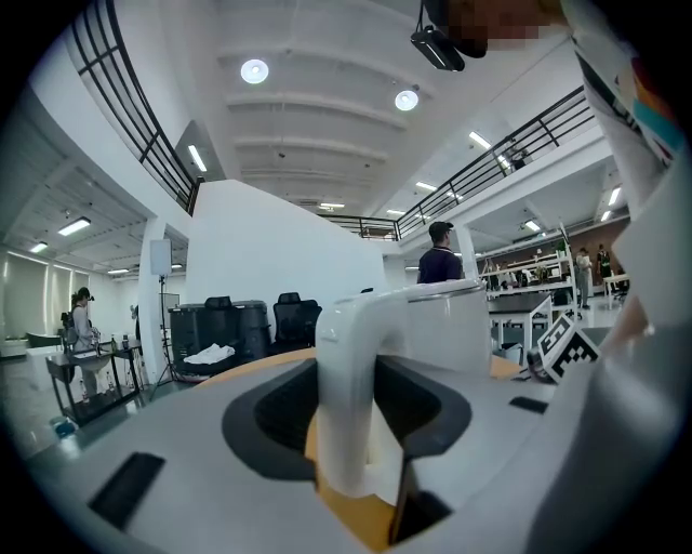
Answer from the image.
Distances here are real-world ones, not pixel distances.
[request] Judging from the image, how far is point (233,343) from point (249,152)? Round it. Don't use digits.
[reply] six hundred fifty-three centimetres
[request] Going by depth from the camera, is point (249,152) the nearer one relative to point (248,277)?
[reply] no
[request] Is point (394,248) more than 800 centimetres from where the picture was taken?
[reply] no
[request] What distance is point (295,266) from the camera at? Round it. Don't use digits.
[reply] three hundred three centimetres
